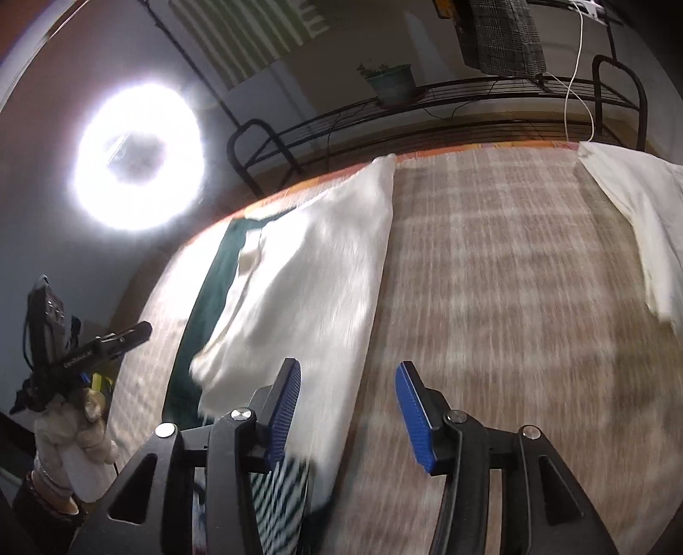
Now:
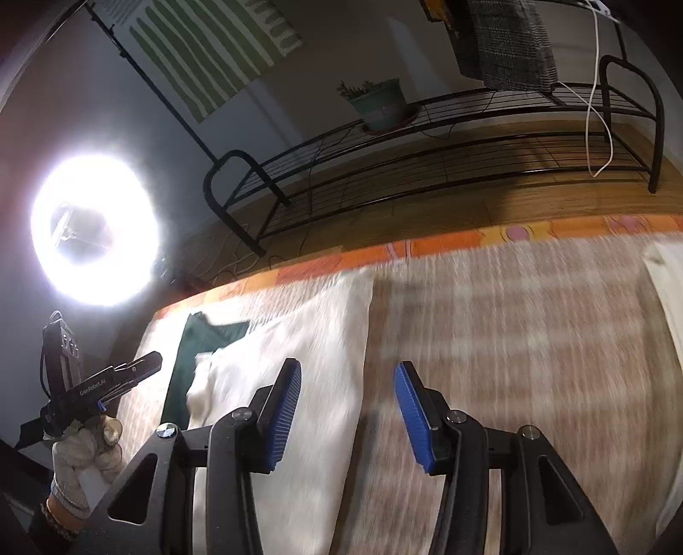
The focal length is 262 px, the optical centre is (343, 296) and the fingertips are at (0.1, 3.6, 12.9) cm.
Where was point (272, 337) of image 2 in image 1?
[315, 211]
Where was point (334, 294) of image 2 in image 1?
[369, 169]
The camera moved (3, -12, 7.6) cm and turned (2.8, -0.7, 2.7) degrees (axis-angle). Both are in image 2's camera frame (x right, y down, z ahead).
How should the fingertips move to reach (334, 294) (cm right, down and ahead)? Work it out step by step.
In image 1: (369, 169)
Lens distortion: too large to triangulate
Depth by eye ≈ 17.8 cm
Right of the camera = (x − centre x) × depth ÷ focal length = (334 − 343) × 17.8 ÷ 262 = -0.6 cm
Down from the camera = (y − centre y) × depth ÷ focal length = (294 − 296) × 17.8 ÷ 262 = -0.1 cm
Offset = (right, down, depth) − fingertips = (-0.6, -0.1, 17.8) − (0.1, 3.6, 12.9) = (-0.7, -3.7, 4.9) cm
Would the fingertips close on that exact spot? no
